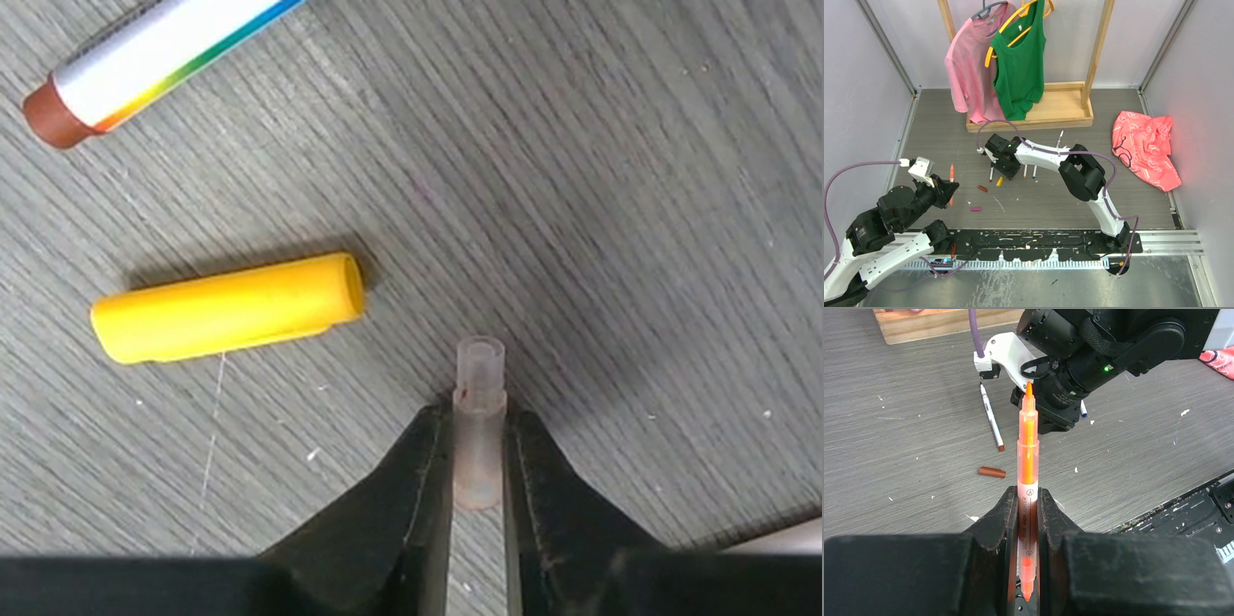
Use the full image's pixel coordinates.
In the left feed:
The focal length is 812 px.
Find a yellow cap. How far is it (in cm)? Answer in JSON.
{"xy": [230, 309], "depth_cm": 12.7}
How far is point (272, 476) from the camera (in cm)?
15.8
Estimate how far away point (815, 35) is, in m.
0.113
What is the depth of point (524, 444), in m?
0.119
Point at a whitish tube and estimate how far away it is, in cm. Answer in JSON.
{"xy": [480, 388], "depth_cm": 14.2}
